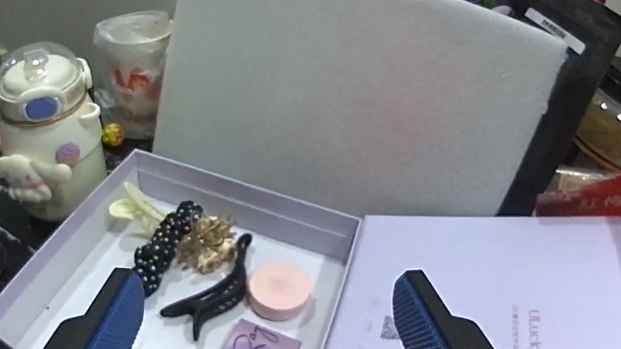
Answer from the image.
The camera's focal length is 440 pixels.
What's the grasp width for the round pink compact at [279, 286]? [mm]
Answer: 48 mm.
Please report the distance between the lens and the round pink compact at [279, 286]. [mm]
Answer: 336 mm.
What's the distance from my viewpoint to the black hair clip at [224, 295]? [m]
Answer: 0.325 m.
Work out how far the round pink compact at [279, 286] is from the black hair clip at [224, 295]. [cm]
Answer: 4.4 cm.
